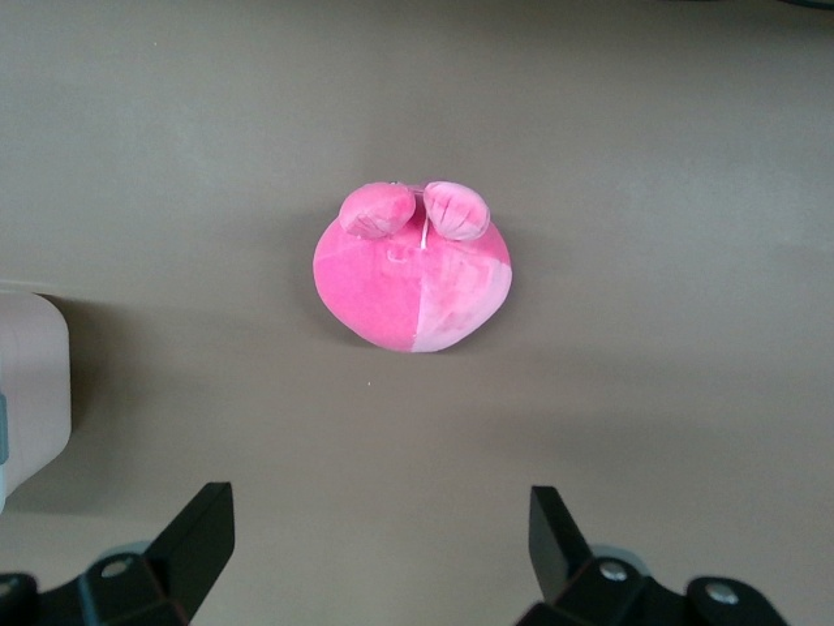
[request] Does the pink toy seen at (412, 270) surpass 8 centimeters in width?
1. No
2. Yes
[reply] 2
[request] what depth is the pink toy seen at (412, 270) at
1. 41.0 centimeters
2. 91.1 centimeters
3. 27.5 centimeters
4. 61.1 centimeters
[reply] 1
